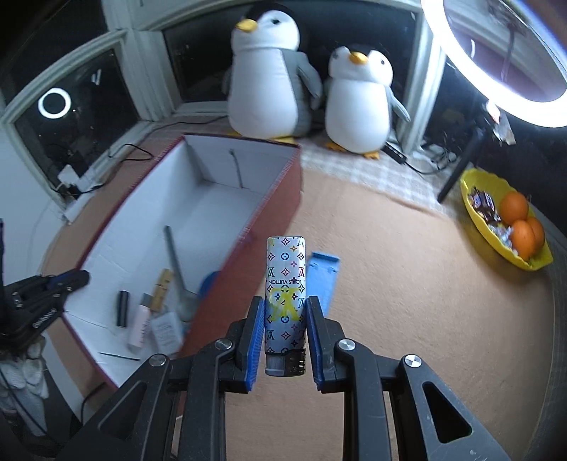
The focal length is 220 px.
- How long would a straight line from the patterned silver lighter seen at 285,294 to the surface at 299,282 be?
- 0.010 m
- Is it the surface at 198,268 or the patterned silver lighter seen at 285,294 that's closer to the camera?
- the patterned silver lighter seen at 285,294
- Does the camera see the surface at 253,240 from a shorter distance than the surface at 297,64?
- yep
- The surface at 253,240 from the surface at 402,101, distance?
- 0.413 m
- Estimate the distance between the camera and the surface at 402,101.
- 0.323 m
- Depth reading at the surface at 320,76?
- 0.308 m
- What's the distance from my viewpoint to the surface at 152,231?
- 0.287 m
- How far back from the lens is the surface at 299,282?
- 0.119 m
